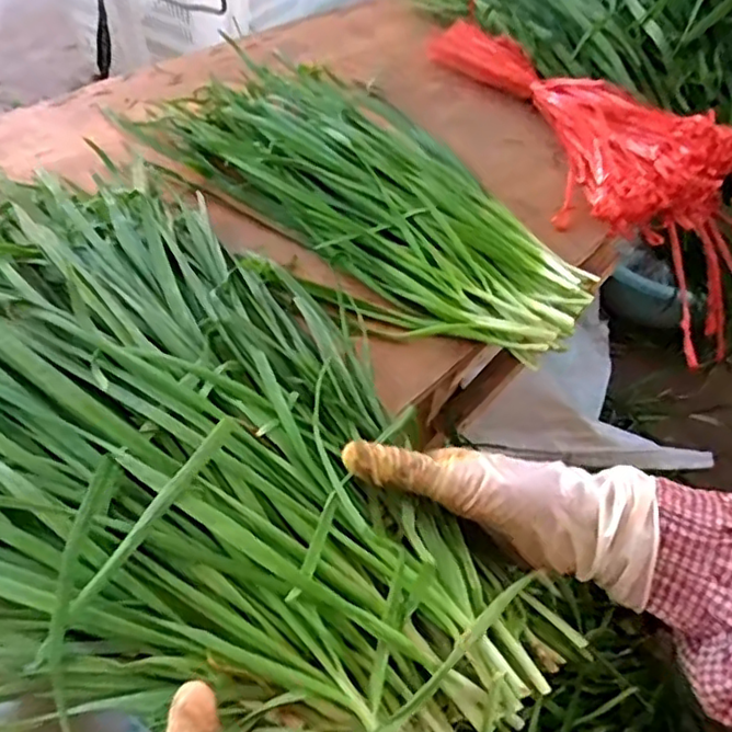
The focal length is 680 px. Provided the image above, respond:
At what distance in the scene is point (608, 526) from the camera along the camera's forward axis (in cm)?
29.9

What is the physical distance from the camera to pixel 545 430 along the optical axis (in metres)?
0.713

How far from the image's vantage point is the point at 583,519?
0.304 m

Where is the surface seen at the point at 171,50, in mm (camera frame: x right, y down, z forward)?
(-348, -564, 1225)

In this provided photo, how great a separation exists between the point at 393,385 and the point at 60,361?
20.7 cm

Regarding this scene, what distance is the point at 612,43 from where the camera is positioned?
0.594 metres

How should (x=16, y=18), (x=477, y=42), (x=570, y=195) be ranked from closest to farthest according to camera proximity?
(x=570, y=195)
(x=477, y=42)
(x=16, y=18)

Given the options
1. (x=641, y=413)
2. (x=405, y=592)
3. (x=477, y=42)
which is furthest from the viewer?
(x=641, y=413)

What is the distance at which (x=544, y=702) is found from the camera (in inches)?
20.96

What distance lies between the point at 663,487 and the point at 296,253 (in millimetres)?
304

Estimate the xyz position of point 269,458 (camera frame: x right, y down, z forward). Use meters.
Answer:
(-0.046, 0.044, 0.328)

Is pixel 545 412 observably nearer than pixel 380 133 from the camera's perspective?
No

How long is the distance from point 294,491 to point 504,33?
56.5 centimetres

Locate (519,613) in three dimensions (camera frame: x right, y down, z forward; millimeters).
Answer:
(70, 112, 311)

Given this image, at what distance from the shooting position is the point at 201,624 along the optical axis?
0.287m

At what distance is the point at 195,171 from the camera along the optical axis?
553 millimetres

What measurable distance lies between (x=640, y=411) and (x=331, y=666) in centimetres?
87.5

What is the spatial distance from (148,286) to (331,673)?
254 millimetres

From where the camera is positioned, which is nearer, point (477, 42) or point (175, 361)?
point (175, 361)

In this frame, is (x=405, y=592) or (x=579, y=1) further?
(x=579, y=1)

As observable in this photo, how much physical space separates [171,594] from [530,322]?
0.284 metres

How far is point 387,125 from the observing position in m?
0.621

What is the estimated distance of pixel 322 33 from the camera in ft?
2.433
